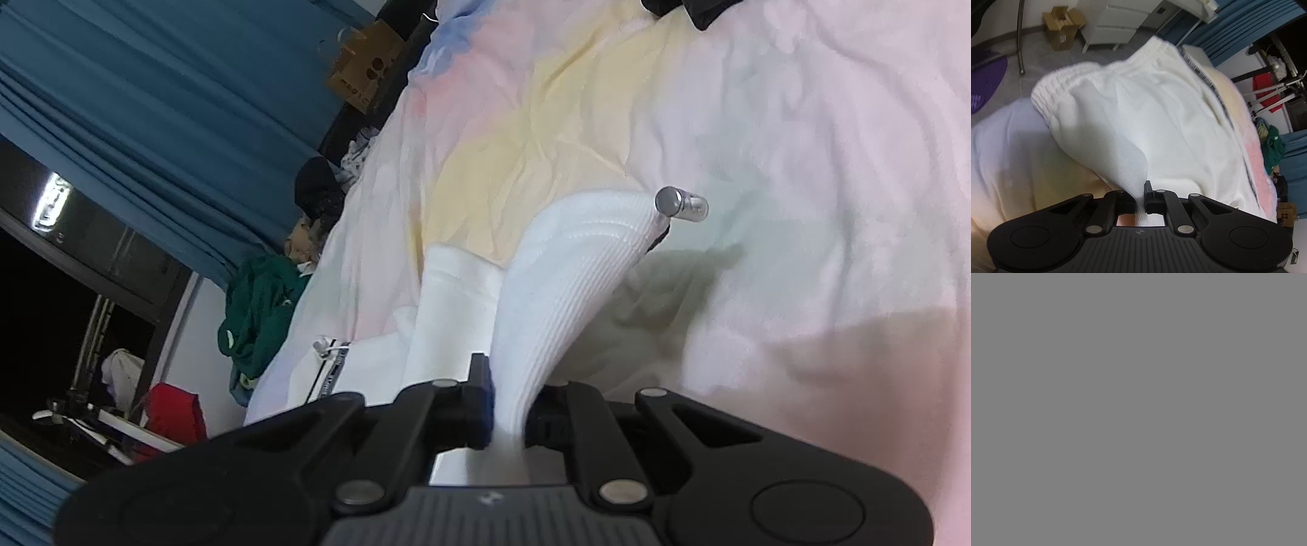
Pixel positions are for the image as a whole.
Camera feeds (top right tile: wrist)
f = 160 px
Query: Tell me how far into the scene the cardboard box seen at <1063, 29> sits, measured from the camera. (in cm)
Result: The distance from the camera to the cardboard box seen at <1063, 29> is 75.5 cm.
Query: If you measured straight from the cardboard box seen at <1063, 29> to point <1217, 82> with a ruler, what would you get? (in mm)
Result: The cardboard box seen at <1063, 29> and point <1217, 82> sit about 1022 mm from each other.
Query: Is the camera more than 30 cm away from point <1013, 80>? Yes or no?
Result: yes
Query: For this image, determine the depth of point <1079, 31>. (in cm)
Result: The camera is separated from point <1079, 31> by 108.7 cm.
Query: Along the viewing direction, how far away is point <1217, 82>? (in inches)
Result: Seen from the camera, point <1217, 82> lies at a depth of 18.6 in.
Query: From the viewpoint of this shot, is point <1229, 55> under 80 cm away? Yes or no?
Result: no
